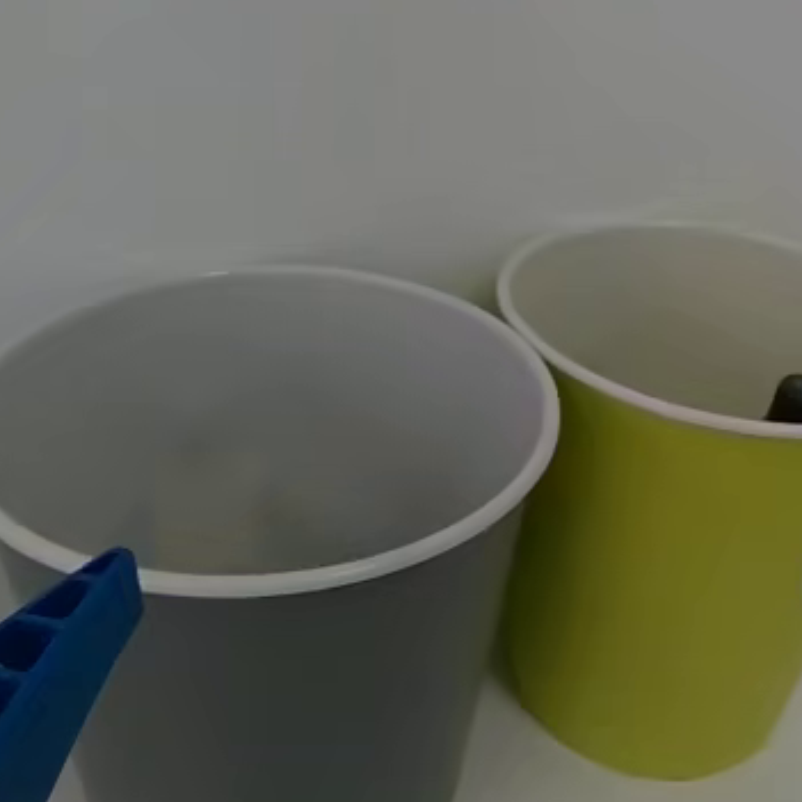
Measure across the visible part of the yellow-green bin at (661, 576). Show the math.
Physical span ~ 27.6 cm
Opposite edges: (724, 230), (734, 762)
Span in pixels = sqrt((734 - 724)**2 + (762 - 230)**2) = 532 px
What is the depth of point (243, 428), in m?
0.436
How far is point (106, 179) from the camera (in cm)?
37.6
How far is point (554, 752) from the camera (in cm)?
45.8
